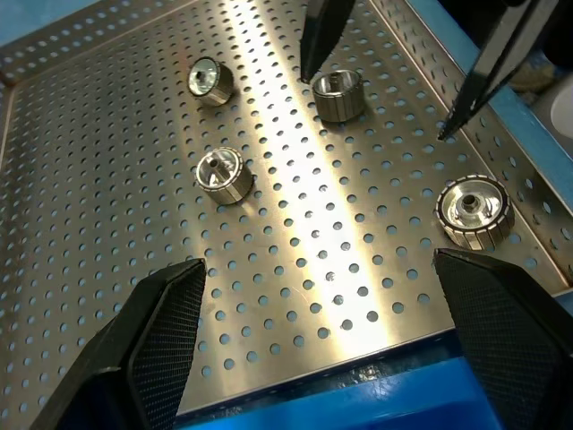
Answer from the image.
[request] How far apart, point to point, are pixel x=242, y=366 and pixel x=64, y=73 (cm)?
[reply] 42.6
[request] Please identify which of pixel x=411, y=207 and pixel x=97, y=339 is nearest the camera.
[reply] pixel x=97, y=339
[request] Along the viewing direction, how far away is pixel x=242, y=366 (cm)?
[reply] 21.7
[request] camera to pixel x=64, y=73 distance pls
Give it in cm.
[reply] 43.2
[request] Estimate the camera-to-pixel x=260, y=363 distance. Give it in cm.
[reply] 21.5
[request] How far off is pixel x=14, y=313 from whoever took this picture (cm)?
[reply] 28.4
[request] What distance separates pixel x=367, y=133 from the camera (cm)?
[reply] 27.4
